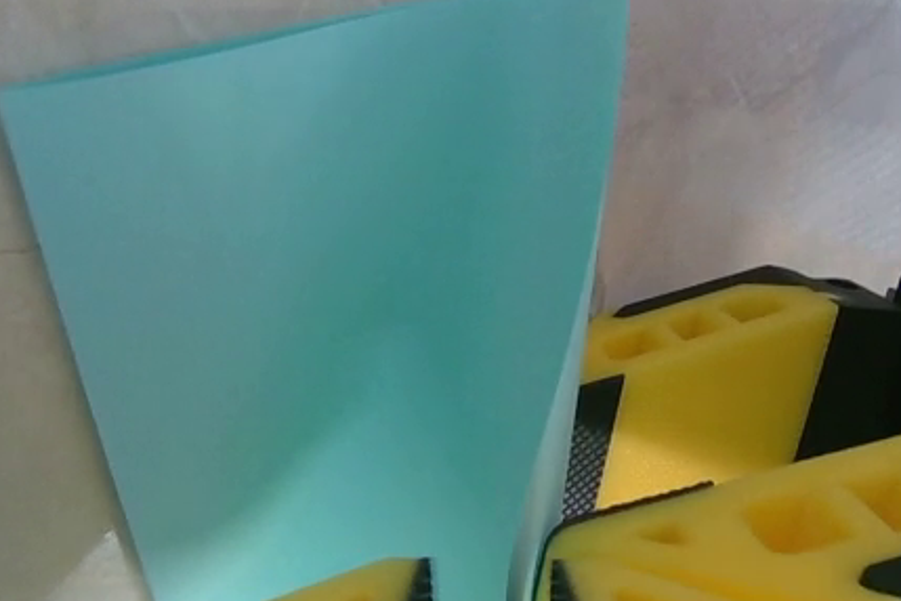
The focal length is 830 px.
vertical end effector jog to the paper located at (326,307) in wrist frame (m) = 0.024 up
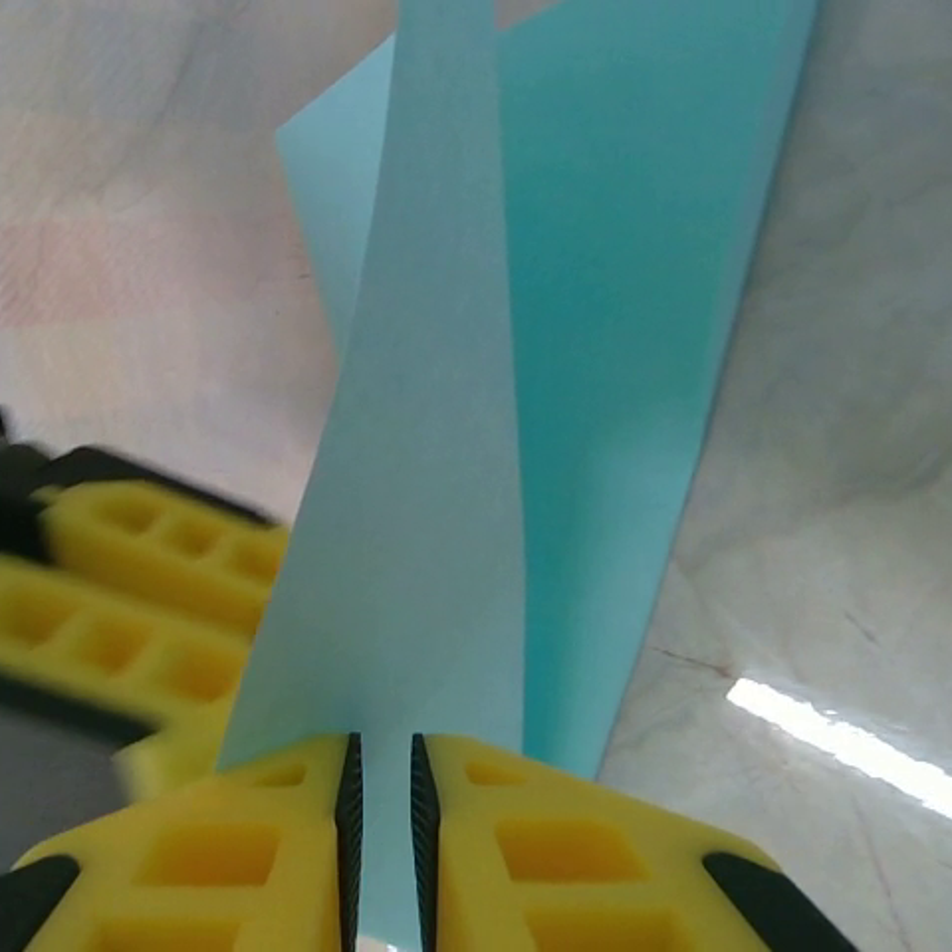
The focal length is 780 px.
vertical end effector jog to the paper plane located at (433,457) in wrist frame (m) = 0.034 up
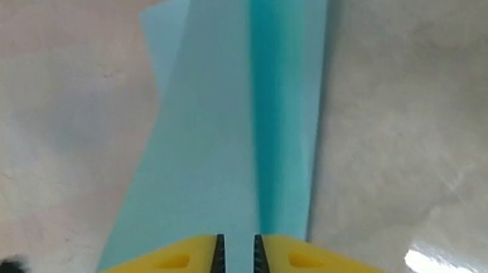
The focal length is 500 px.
vertical end effector jog to the plane located at (244,97) in wrist frame (m) = 0.003 up
